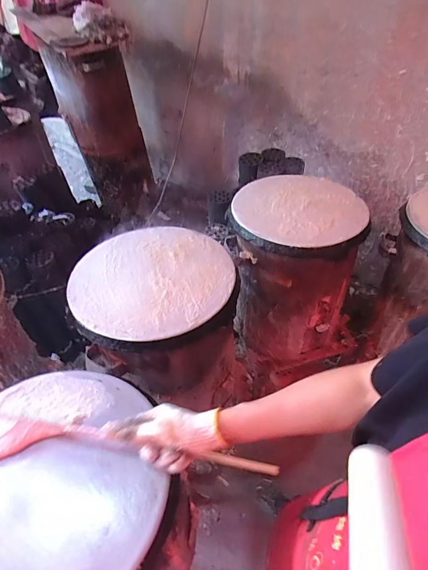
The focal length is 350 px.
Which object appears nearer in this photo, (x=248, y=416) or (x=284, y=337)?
(x=248, y=416)

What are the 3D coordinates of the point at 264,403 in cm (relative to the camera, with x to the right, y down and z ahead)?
(6.7, 15.6, 44.6)

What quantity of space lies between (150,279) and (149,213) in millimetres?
1719

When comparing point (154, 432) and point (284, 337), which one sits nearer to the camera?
point (154, 432)

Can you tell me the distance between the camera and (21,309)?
1.38 meters

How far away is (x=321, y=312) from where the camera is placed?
3.581ft

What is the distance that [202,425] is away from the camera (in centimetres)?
44.3

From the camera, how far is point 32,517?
1.569 ft

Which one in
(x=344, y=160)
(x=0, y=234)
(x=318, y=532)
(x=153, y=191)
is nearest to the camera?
(x=318, y=532)

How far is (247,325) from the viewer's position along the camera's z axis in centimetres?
124.6

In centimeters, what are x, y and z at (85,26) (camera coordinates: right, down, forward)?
(-52.7, -106.4, 157.7)

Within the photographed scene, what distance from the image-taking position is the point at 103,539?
0.45m

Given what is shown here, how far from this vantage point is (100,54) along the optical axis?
1679mm

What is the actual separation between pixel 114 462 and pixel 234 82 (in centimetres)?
177.2

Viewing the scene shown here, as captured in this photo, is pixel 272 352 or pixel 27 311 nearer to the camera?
pixel 272 352

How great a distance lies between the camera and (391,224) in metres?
1.76

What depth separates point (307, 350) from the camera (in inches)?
47.80

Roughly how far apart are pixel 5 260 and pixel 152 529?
3.951ft

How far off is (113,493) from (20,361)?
561 millimetres

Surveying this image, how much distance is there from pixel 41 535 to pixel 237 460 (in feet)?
0.94

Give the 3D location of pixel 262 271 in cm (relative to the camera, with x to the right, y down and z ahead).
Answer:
(14.0, -3.7, 101.3)

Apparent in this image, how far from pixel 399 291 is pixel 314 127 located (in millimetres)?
1011

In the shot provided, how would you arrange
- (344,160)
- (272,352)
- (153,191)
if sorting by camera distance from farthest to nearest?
(153,191)
(344,160)
(272,352)
